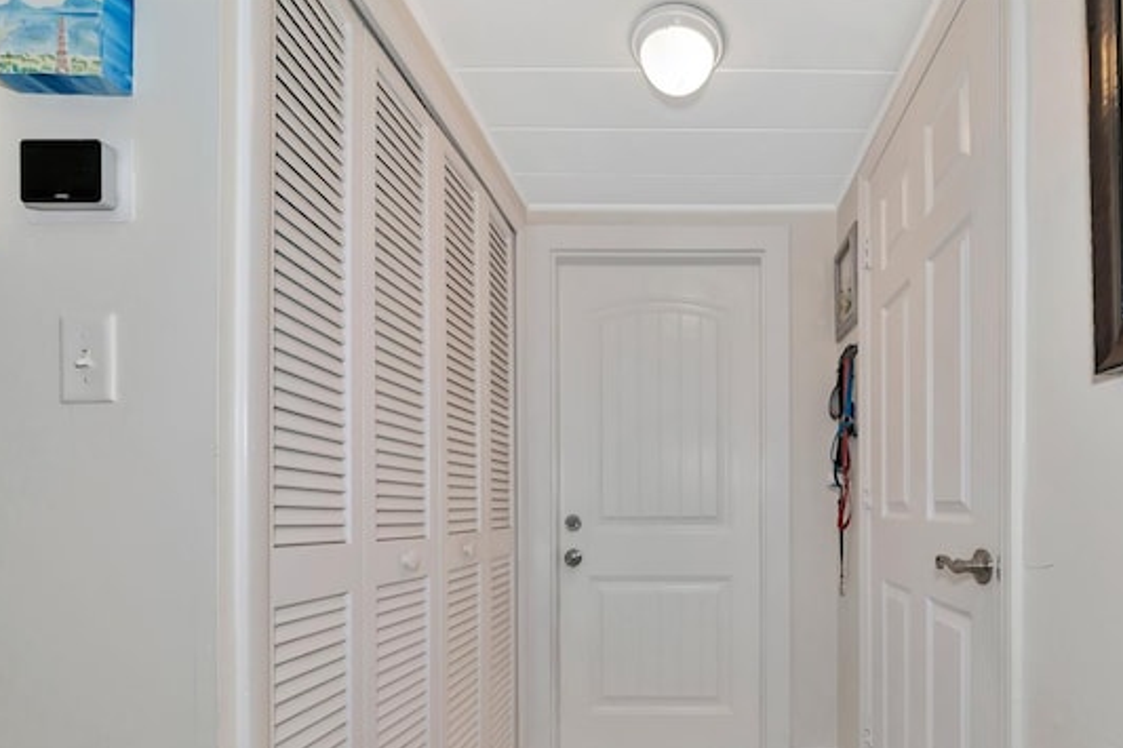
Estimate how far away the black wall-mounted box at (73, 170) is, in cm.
92.9
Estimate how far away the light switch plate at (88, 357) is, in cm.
94.9
